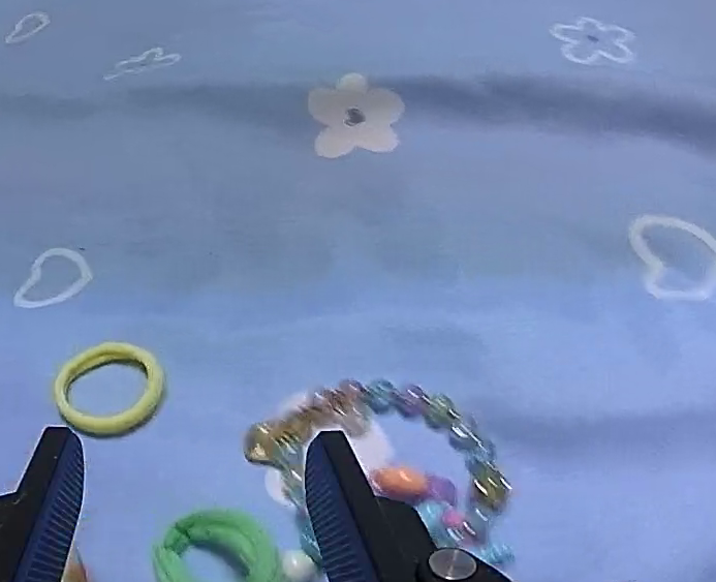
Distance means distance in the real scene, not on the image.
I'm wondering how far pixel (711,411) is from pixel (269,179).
19.2 centimeters
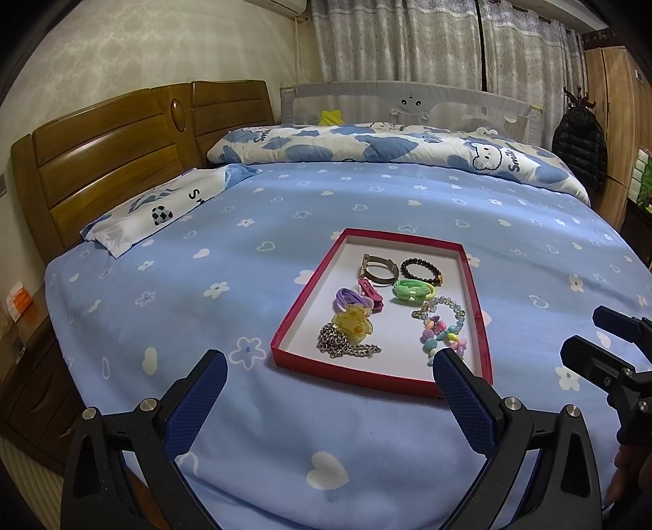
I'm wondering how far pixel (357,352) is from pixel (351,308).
4.9 centimeters
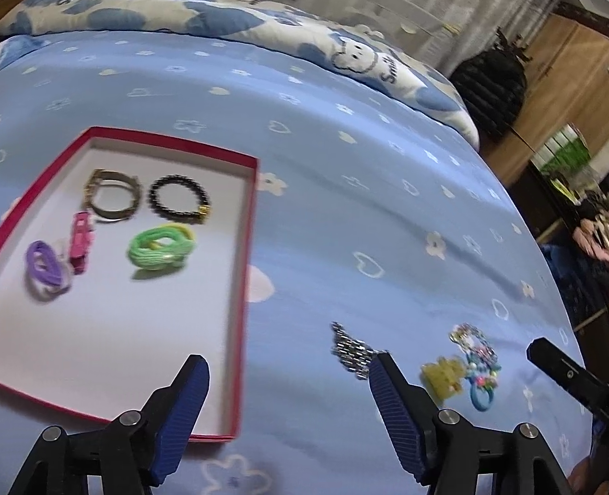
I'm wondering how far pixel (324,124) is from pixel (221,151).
27.5 centimeters
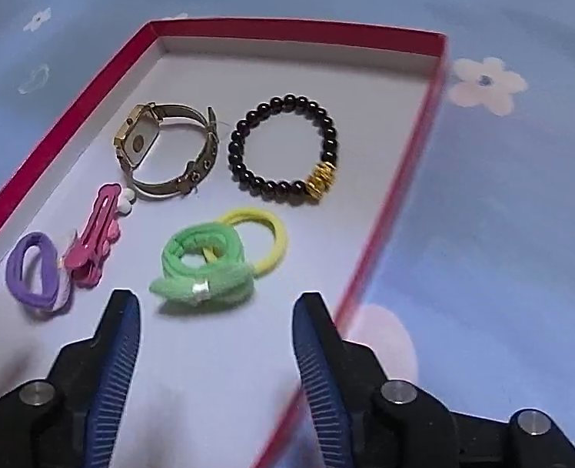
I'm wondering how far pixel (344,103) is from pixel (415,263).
10.0 centimeters
